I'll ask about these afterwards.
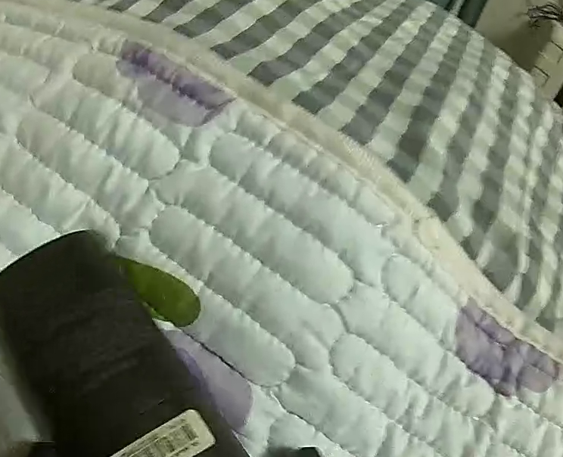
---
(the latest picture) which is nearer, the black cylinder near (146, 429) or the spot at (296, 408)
The black cylinder near (146, 429).
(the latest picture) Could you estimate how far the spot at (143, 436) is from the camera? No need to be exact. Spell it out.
Nine centimetres.
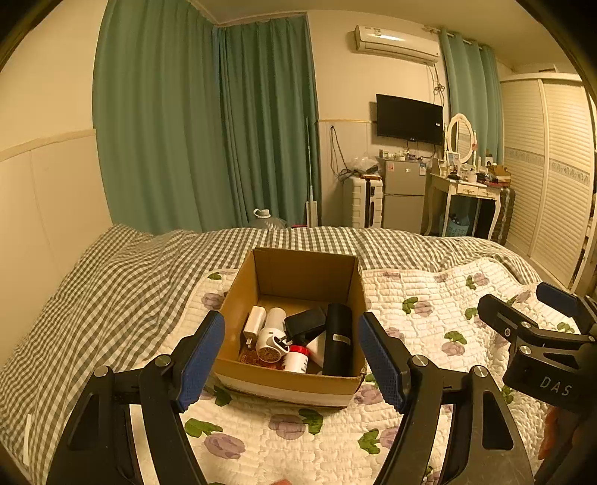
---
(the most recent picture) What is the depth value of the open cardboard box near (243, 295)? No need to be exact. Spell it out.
Thirty-six centimetres.
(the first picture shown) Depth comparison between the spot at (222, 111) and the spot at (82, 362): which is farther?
The spot at (222, 111).
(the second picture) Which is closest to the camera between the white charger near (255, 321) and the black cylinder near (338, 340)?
The black cylinder.
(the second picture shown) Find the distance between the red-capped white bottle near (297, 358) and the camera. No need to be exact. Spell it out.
Thirty centimetres.
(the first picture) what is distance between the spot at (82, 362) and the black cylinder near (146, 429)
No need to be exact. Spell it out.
Two centimetres.
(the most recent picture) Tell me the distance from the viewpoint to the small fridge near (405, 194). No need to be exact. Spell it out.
One hundred seventy-five centimetres.
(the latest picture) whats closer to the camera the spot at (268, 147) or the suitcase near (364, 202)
The suitcase near (364, 202).
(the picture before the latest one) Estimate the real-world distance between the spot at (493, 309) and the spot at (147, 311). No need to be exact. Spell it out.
Eleven centimetres.
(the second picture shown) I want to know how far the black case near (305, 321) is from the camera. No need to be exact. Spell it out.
Thirty-four centimetres.
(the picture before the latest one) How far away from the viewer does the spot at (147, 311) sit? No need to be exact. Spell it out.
Twelve centimetres.
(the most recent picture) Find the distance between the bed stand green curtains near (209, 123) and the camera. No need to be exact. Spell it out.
One hundred sixty-eight centimetres.
